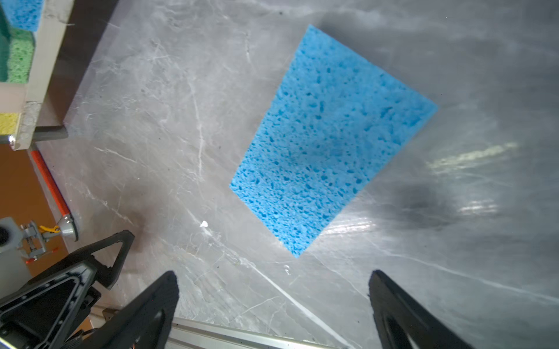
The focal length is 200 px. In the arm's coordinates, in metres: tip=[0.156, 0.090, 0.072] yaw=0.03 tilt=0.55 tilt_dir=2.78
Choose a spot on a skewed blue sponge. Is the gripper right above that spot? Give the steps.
Skewed blue sponge: pixel (344, 115)
Going straight down, the gripper lands at: (310, 231)
Gap right in the picture: about 0.016 m
Gap up in the picture: about 0.073 m
Picture right, in the arm's axes = (cos(yaw), sin(yaw)) = (cos(0.03), sin(0.03)) = (1.000, 0.030)
Picture up, in the arm's axes = (-sin(yaw), cos(yaw)) = (-0.030, 1.000)
Move = gap right * picture right + gap up * picture up = 0.016 * (1.000, 0.030) + 0.073 * (-0.030, 1.000) = (0.014, 0.073) m
Target = tip + move = (0.156, 0.090) + (0.014, 0.073) = (0.170, 0.163) m
Length of the move = sqrt(0.014^2 + 0.073^2) = 0.074 m
Lined up (within 0.02 m)? 0.074 >= 0.02, so no
